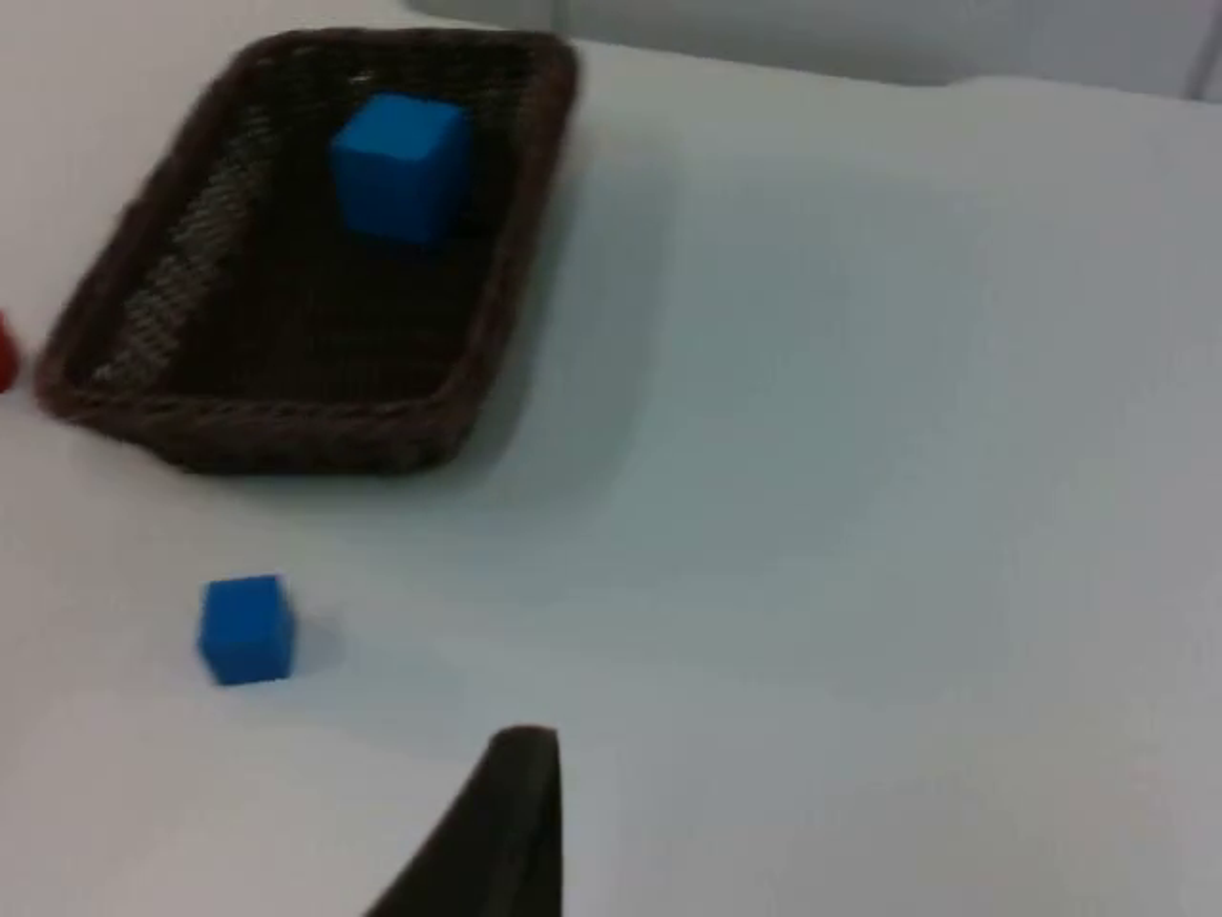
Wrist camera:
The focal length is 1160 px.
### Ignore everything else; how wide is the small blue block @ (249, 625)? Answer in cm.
3.4 cm

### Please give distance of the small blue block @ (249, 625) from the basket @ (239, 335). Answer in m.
0.184 m

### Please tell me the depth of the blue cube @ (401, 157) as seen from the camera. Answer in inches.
22.0 in

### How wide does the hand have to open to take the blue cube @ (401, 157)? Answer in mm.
71 mm

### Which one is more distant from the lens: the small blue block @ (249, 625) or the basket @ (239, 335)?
the basket

